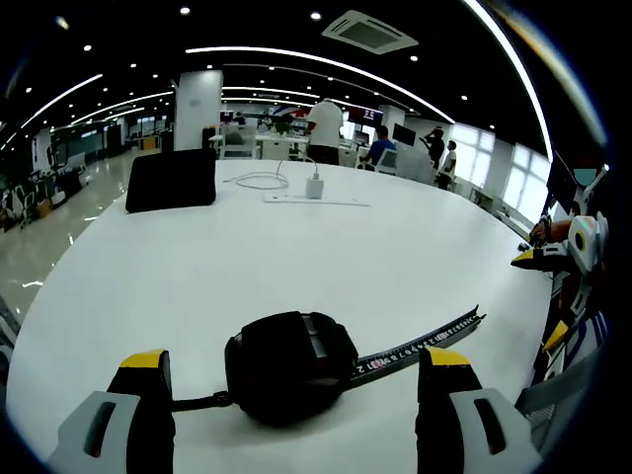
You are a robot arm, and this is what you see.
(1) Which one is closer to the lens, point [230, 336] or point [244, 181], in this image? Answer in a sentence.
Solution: Point [230, 336] is closest.
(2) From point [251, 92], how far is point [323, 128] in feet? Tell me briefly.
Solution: Somewhere around 13.5 feet.
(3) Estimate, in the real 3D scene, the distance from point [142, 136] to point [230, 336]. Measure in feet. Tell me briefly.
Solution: Estimated: 22.1 feet.
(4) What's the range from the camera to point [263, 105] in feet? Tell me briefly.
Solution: Depth: 17.1 feet.
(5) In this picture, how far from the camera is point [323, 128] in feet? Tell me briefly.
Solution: Approximately 9.0 feet.
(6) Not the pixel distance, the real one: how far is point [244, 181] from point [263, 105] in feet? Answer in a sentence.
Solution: That's roughly 20.7 feet.
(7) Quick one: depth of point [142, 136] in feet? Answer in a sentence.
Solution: That's 13.0 feet.
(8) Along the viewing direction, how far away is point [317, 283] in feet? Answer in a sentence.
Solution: I'd say 0.9 feet.
